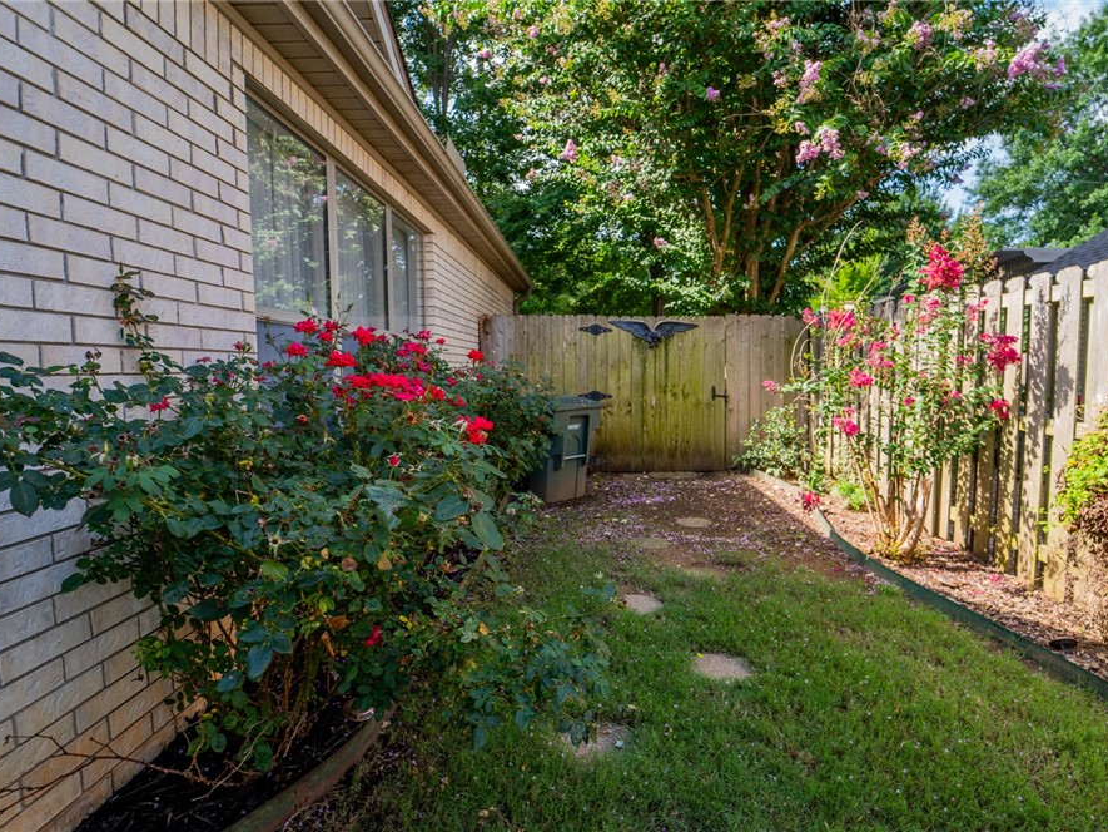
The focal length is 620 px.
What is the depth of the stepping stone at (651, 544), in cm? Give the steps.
Endpoints: (631, 544), (672, 544)
Real size ≈ 30.9 cm
Size in pixels = 672 − 631 = 41 px
Distance from the camera = focal length × real size / size in pixels = 620 × 30.9 / 41 = 467.3 cm
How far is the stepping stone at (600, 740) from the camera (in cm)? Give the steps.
Endpoints: (566, 749), (630, 732)
Real size ≈ 23.8 cm
Size in pixels = √((630 − 566)² + (749 − 732)²) = 66 px
Distance from the camera = focal length × real size / size in pixels = 620 × 23.8 / 66 = 223.6 cm
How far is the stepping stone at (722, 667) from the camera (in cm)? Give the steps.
Endpoints: (692, 664), (751, 670)
Real size ≈ 26.0 cm
Size in pixels = √((751 − 692)² + (670 − 664)²) = 59 px
Distance from the camera = focal length × real size / size in pixels = 620 × 26.0 / 59 = 273.2 cm
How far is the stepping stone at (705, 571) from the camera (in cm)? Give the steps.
Endpoints: (681, 570), (727, 573)
Real size ≈ 30.0 cm
Size in pixels = √((727 − 681)² + (573 − 570)²) = 46 px
Distance from the camera = focal length × real size / size in pixels = 620 × 30.0 / 46 = 404.3 cm
